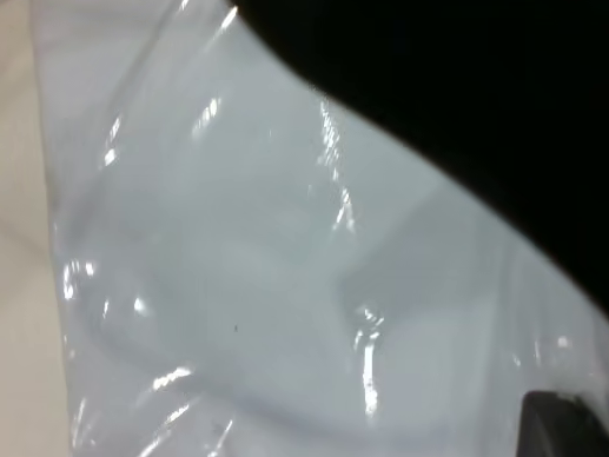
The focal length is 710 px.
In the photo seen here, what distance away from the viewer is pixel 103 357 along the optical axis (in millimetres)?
238

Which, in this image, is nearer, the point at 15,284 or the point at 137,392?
the point at 137,392

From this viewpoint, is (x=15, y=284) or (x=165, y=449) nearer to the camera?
(x=165, y=449)

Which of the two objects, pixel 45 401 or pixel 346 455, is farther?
pixel 45 401

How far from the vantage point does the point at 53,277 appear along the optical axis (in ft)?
0.869

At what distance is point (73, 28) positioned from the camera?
302 mm

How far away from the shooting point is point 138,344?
22.8cm

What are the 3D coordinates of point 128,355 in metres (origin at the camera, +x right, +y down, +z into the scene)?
(-0.057, 0.041, 0.232)

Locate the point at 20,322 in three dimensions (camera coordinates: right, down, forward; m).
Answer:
(-0.107, 0.036, 0.272)

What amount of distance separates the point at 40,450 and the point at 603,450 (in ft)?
0.672

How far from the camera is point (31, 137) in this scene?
29.8 centimetres

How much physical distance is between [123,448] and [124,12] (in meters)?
0.168

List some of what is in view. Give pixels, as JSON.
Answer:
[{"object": "bag", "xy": [237, 311]}]

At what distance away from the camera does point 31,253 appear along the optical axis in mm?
278

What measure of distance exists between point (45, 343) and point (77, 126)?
8.4 cm

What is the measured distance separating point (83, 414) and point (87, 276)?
0.153 ft

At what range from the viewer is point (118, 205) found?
0.821ft

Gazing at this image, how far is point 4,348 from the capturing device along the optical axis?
0.272 meters
